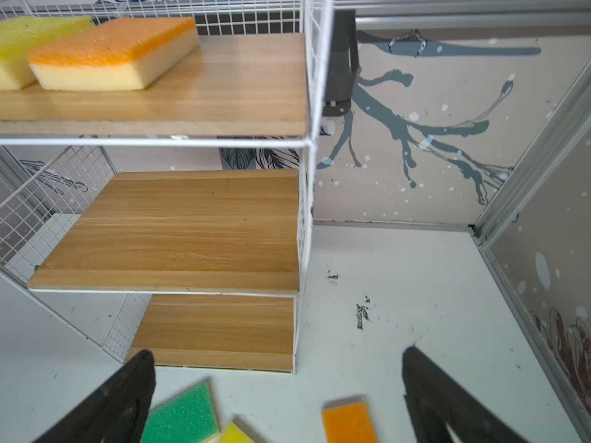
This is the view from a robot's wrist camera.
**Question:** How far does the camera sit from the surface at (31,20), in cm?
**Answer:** I'd estimate 19.8 cm.

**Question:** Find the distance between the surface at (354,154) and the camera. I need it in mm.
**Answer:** Approximately 565 mm.

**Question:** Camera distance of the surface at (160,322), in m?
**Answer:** 0.457 m.

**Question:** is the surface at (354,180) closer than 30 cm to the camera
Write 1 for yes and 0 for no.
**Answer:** 0

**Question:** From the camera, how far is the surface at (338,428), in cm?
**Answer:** Close to 36.5 cm.

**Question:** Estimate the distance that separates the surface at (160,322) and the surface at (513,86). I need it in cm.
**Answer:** ~74.5 cm

